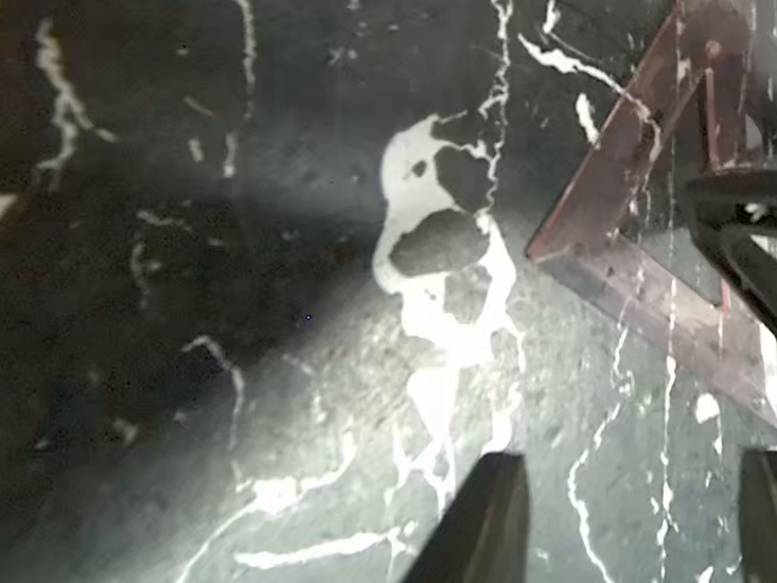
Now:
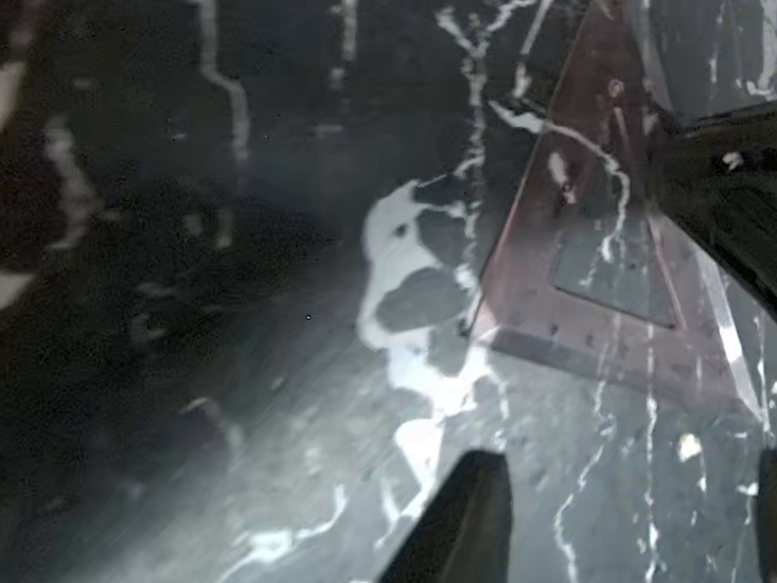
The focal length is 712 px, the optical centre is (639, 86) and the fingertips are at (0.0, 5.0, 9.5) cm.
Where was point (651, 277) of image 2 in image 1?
[677, 232]
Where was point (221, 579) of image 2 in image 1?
[221, 527]
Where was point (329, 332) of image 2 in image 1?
[341, 272]
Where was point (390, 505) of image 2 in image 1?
[401, 456]
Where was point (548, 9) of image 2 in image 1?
out of view
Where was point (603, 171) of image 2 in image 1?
[634, 117]
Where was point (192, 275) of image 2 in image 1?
[194, 204]
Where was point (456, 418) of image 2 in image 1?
[471, 369]
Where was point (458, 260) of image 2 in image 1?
[479, 203]
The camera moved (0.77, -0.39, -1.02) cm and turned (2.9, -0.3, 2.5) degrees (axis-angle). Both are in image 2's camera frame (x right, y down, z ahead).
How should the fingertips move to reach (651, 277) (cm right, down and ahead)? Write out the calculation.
In image 1: (677, 232)
Lens distortion: small
Corrected for the turn = (677, 232) rotated by (-2.9, 0.3, -2.5) degrees = (688, 268)
Parallax in x = 688 - 651 = 37 px
Pixels from centre = 688 - 639 = 49 px
Depth = (focal length * move right - pixels from centre * move ahead) / parallax = (712 * 0.77 - 49 * (-1.02)) / 37 = (548.24 - (-49.98)) / 37 = 598.22 / 37 = 16.2 cm
Right of the camera ≈ 0.3 cm
Down from the camera ≈ 4.1 cm
Offset = (right, down, depth) - fingertips = (0.3, 4.1, 16.2) - (0.0, 5.0, 9.5) = (0.3, -0.9, 6.7) cm
Would closing now pinch that exact spot? no
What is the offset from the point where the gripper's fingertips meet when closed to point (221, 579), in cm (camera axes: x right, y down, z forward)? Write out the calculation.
In image 1: (221, 527)
Lens distortion: small, but non-square pixels can throw off triangulation
Depth ≈ 11.4 cm
Right of the camera ≈ -6.7 cm
Down from the camera ≈ 7.4 cm
Offset = (right, down, depth) - fingertips = (-6.7, 7.4, 11.4) - (0.0, 5.0, 9.5) = (-6.7, 2.4, 1.9) cm
Would closing now pinch that exact spot? no
